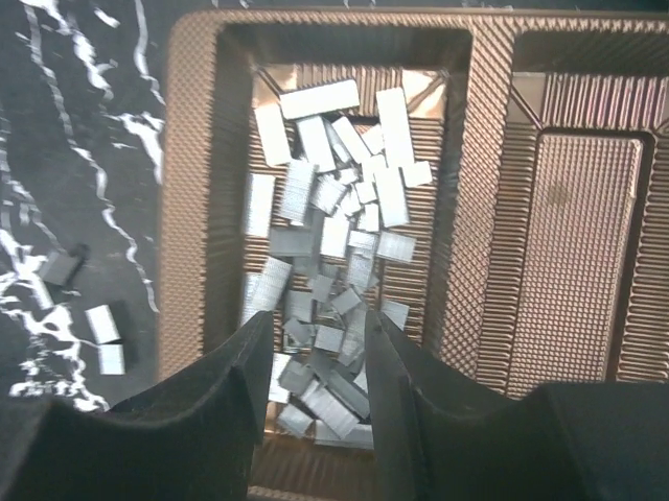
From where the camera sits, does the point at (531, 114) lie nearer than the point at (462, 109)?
nope

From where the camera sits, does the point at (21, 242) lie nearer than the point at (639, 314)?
nope

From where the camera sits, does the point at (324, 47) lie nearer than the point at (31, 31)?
yep

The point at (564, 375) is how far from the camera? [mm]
Somewhere near 216 millimetres.

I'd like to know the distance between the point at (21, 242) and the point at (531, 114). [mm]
That's roughly 268 millimetres.

